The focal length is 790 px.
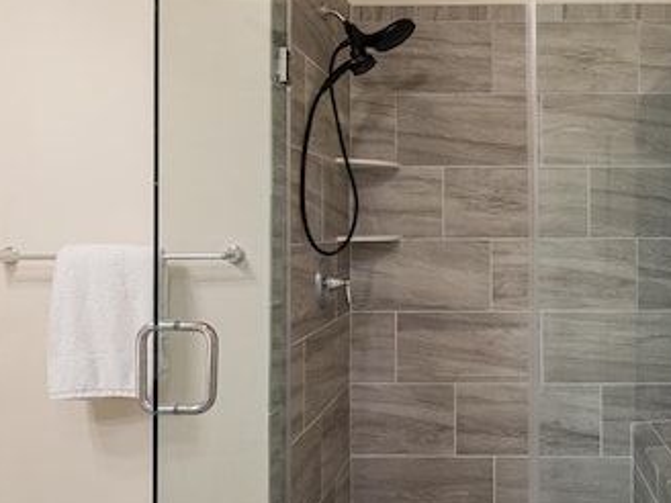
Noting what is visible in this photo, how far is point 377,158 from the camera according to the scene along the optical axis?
3.31 m

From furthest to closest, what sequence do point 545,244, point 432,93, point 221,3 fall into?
point 432,93, point 545,244, point 221,3

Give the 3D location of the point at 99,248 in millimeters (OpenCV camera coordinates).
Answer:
(-610, -8, 2178)

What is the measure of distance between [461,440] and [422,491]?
268 millimetres

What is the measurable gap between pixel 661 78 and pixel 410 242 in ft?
4.58

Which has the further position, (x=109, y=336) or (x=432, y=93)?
(x=432, y=93)

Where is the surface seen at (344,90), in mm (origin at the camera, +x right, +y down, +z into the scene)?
(44, -642, 3198)

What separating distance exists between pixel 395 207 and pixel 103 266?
144 cm

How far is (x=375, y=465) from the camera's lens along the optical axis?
10.9 ft

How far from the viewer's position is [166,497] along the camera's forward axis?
158cm

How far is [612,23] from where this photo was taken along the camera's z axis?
211cm

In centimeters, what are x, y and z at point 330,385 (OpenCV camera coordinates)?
(-1, 50, 297)

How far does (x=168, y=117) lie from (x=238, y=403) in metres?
0.74

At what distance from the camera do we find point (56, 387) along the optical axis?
217 centimetres

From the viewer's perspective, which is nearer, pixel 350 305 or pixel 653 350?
pixel 653 350

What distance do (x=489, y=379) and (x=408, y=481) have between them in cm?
55

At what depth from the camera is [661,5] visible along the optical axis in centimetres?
213

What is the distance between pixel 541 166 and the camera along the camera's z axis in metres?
2.15

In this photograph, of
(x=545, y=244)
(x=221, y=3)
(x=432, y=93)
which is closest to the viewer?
(x=221, y=3)

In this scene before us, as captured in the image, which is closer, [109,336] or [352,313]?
[109,336]

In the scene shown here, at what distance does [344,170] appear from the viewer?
10.4 ft

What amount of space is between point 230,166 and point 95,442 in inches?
36.6

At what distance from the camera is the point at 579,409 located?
7.11 ft
